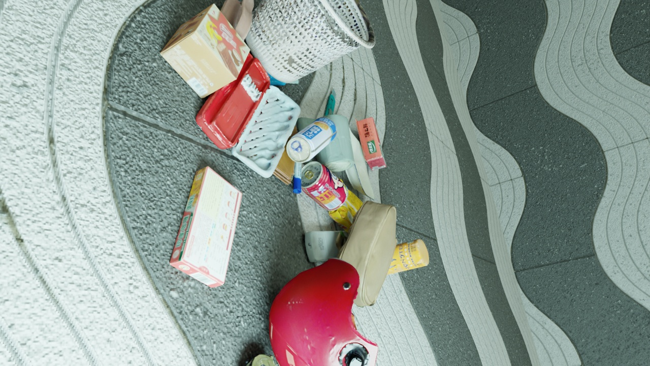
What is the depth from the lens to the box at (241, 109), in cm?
80.1
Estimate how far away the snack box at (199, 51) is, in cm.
73.5
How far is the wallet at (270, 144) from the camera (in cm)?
87.0
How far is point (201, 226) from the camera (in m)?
0.643
